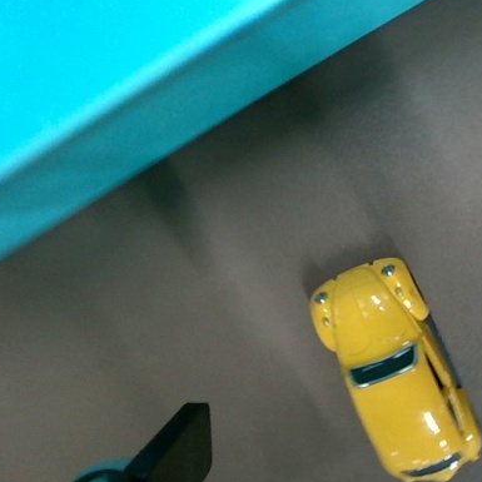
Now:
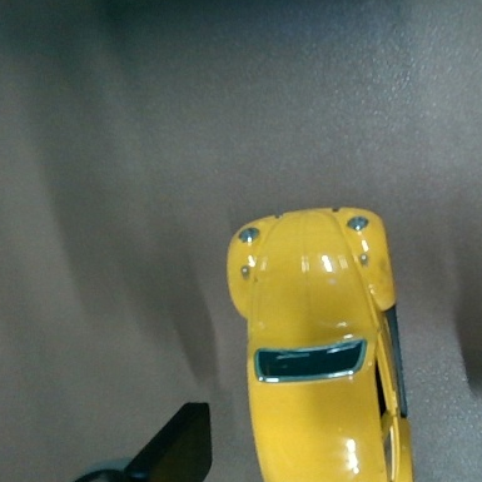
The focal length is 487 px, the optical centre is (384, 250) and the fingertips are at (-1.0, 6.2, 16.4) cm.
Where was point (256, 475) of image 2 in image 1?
[370, 451]
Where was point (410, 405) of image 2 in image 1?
[462, 376]
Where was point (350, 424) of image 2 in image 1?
[421, 401]
